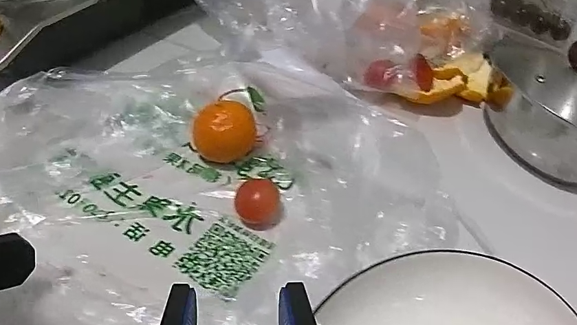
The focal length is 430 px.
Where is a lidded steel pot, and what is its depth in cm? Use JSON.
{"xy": [559, 127], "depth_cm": 25.7}
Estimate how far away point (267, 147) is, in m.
0.297
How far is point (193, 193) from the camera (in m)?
0.283
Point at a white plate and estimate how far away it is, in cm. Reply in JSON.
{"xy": [450, 306], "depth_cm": 20.0}
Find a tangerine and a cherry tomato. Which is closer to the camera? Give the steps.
Tangerine: at (224, 132), depth ≈ 28.3 cm
Cherry tomato: at (256, 202), depth ≈ 25.1 cm
Depths: 25.1 < 28.3
Answer: cherry tomato
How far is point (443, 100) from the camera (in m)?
0.376
